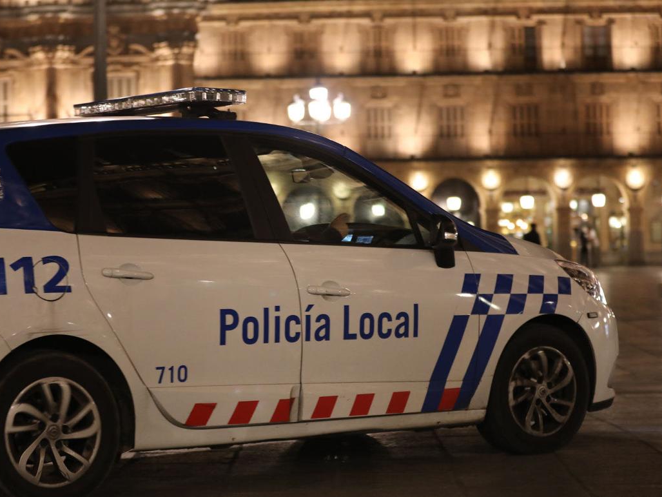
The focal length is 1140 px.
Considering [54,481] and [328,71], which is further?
[328,71]

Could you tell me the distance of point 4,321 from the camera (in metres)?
4.54

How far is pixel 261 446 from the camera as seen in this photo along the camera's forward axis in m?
6.33

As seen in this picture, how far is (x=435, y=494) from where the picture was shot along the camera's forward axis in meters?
5.01

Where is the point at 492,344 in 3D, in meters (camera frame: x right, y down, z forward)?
(0.81, 0.48, 5.71)

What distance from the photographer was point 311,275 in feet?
17.0

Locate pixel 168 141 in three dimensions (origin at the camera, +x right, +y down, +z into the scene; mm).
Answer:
(-737, -487, 5151)

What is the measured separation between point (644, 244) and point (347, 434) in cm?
3862

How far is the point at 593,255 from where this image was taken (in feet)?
136

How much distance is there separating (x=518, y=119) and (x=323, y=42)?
783cm

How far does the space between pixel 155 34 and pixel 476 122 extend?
12529mm

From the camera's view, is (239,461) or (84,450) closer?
(84,450)

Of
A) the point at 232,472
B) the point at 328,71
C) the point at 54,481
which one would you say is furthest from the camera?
the point at 328,71

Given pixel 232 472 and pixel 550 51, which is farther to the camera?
pixel 550 51

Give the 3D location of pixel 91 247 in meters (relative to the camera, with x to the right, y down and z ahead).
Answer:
(-1.00, 0.00, 4.76)

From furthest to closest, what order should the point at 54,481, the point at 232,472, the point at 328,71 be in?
the point at 328,71, the point at 232,472, the point at 54,481

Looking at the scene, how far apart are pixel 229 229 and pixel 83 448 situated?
115cm

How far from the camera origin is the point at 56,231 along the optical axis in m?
4.74

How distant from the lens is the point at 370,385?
534 cm

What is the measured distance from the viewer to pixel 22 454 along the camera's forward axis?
465 cm

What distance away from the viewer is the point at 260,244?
5124 mm

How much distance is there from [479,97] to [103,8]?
31.7 m

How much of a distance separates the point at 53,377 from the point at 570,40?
133ft
